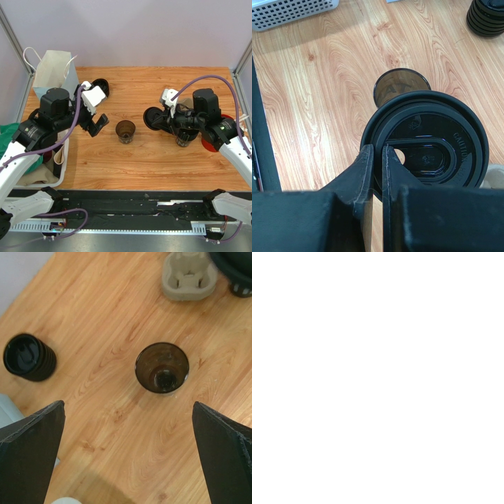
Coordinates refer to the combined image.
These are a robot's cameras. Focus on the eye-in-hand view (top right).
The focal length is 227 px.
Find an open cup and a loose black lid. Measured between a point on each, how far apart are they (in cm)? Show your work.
Open cup: pixel (400, 86), depth ≈ 34.4 cm
Loose black lid: pixel (450, 131), depth ≈ 14.2 cm
Gap in the image plane ≈ 6.3 cm
Depth gap = 34.4 - 14.2 = 20.2 cm
Total distance = sqrt(gap in the image plane^2 + depth gap^2) = sqrt(6.3^2 + 20.2^2) = 21.2 cm
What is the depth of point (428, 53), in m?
0.47
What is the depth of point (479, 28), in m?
0.46
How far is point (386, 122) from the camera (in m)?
0.14
